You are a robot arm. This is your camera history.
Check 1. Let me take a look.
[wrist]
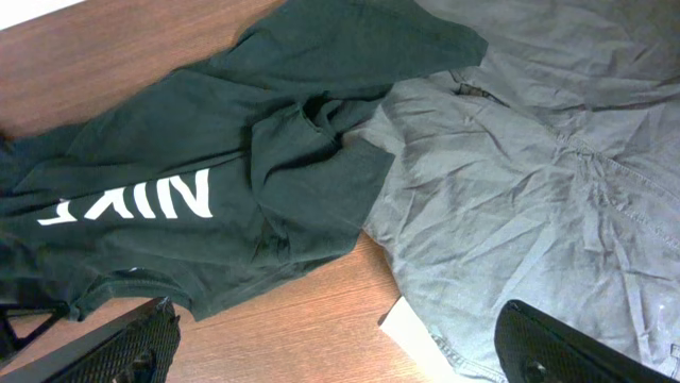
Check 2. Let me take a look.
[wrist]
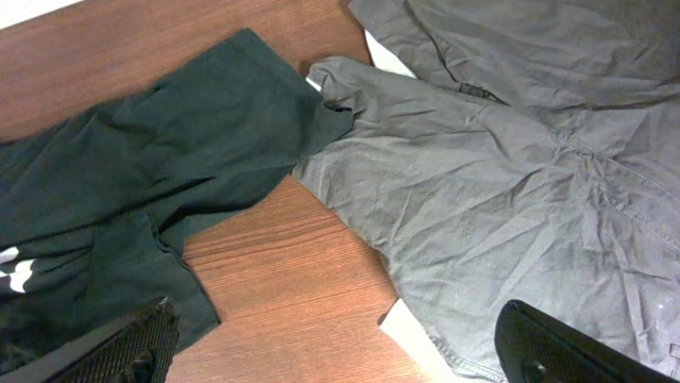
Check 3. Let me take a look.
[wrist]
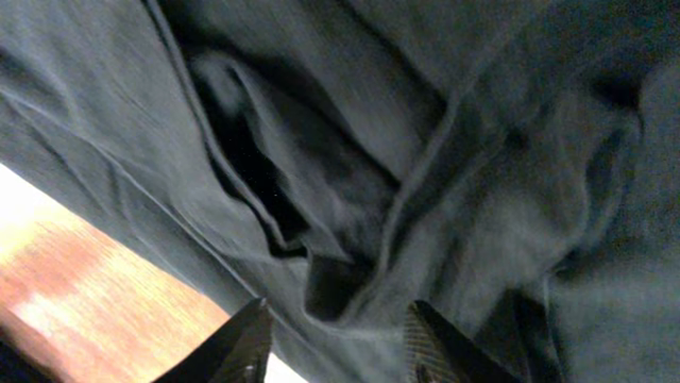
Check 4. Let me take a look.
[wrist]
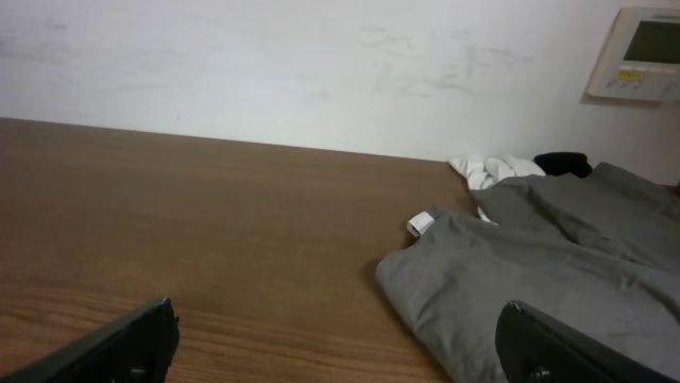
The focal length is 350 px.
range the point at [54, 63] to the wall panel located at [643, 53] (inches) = 38.4
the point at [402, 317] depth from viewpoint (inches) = 11.4
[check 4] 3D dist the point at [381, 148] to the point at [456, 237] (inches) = 11.6
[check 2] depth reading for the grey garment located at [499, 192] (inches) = 14.9
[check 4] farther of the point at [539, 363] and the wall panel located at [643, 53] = wall panel located at [643, 53]
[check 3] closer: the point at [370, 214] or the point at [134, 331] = point at [370, 214]
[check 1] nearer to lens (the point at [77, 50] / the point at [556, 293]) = point at [556, 293]
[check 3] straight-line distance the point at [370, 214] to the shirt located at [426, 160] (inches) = 1.1
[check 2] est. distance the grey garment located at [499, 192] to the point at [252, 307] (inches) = 12.7
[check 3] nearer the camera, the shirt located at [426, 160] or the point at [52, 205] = shirt located at [426, 160]
